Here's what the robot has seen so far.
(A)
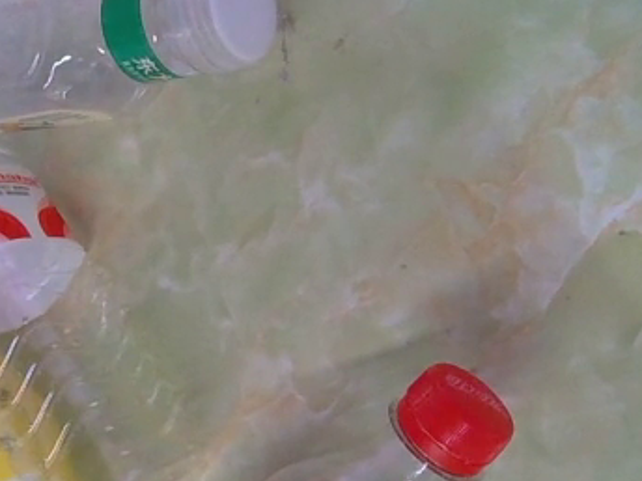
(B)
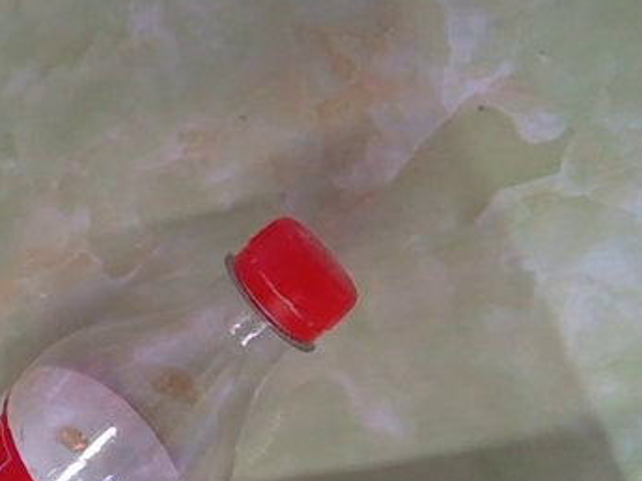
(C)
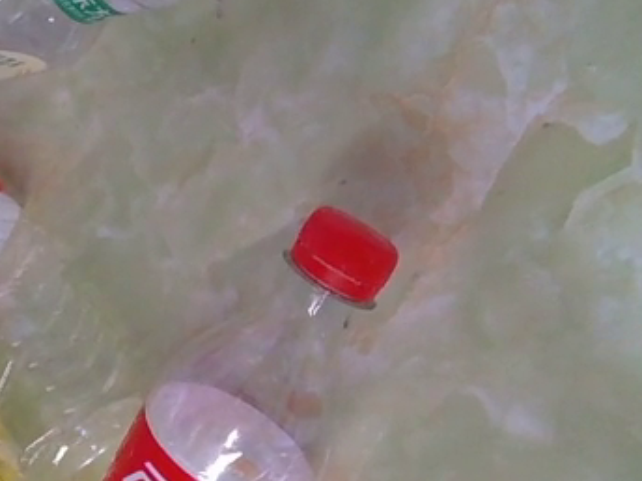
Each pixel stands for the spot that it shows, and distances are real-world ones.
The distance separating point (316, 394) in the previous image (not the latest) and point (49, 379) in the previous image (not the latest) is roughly 7.8cm.
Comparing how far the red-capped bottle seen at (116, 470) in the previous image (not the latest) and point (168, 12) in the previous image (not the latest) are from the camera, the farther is point (168, 12) in the previous image (not the latest).
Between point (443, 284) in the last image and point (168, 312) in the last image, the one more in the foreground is point (443, 284) in the last image.
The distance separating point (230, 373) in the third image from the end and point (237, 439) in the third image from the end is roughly 2.6cm.
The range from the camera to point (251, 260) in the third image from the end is 28.1cm.
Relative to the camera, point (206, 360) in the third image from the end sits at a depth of 29.4cm.
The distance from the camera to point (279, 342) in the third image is 26.2cm.
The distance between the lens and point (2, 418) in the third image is 28.7cm.
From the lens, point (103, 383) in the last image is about 29.9cm away.
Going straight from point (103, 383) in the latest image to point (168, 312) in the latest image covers 4.6cm.
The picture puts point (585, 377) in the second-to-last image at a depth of 20.4cm.
